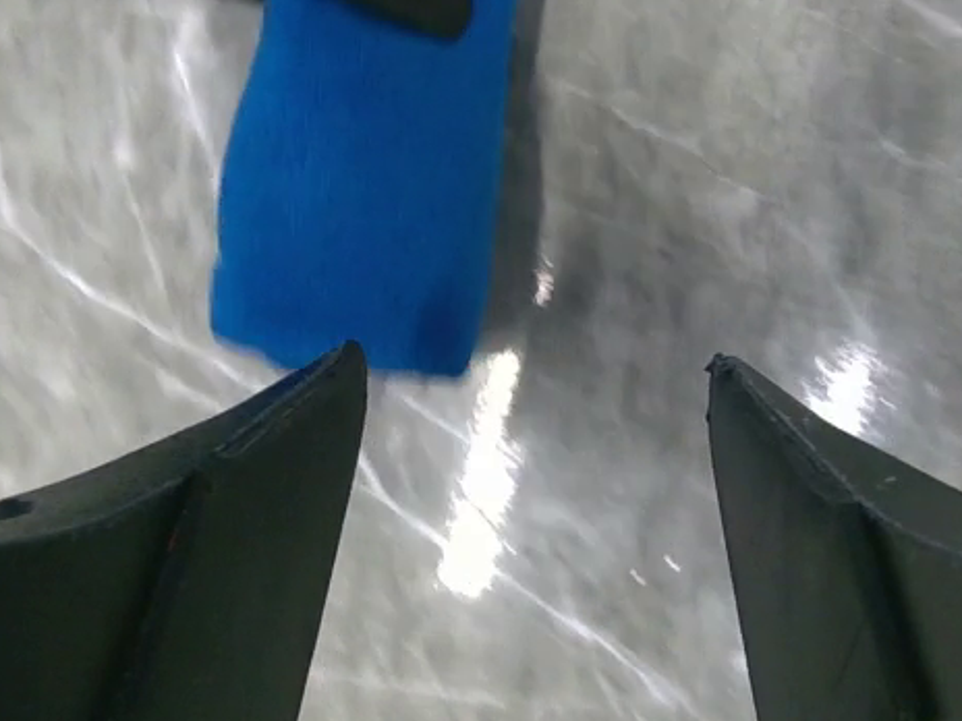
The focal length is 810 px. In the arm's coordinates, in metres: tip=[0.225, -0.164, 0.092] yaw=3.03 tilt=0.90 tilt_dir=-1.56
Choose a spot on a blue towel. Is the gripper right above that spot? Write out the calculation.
Blue towel: at (359, 181)
Spot straight below the gripper: (592, 339)
Gap right in the picture ≈ -0.042 m
Gap up in the picture ≈ 0.037 m
Picture right, in the arm's axes = (cos(yaw), sin(yaw)) = (cos(3.03), sin(3.03)) = (-0.994, 0.111)
Picture up, in the arm's axes = (-sin(yaw), cos(yaw)) = (-0.111, -0.994)
Move = gap right · picture right + gap up · picture up = -0.042 · (-0.994, 0.111) + 0.037 · (-0.111, -0.994) = (0.038, -0.041) m
Target = tip + move = (0.225, -0.164) + (0.038, -0.041) = (0.263, -0.205) m
Distance to move = √(0.038² + (-0.041)²) = 0.056 m
Lined up (within 0.02 m)? 0.056 ≥ 0.02, so no
